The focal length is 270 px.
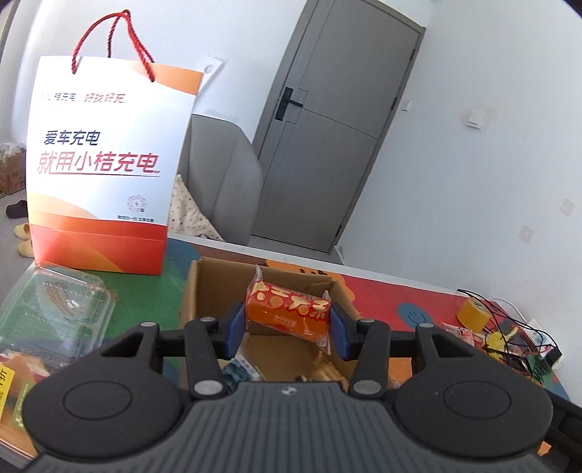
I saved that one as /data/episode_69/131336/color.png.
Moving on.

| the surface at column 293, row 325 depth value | 13 cm |
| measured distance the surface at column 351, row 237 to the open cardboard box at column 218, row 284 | 177 cm |
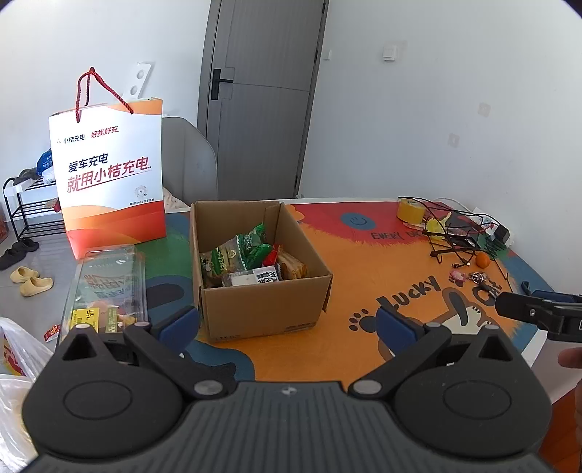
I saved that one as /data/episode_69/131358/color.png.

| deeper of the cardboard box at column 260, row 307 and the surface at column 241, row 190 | the surface at column 241, row 190 |
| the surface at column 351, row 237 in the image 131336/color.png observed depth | 194 cm |
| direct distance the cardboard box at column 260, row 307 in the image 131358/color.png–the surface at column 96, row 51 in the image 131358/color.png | 196 cm |
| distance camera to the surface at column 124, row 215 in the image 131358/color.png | 41 cm |
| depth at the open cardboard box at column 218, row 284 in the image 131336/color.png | 25 cm |
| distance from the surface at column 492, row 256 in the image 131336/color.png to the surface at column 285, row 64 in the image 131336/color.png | 154 cm |
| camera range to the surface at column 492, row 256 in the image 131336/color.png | 80 cm |
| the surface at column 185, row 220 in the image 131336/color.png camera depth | 75 cm |
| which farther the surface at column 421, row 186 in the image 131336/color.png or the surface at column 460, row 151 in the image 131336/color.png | the surface at column 421, row 186 in the image 131336/color.png |
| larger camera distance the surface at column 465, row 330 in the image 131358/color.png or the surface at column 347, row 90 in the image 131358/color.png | the surface at column 347, row 90 in the image 131358/color.png |
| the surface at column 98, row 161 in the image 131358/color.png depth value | 34 cm |
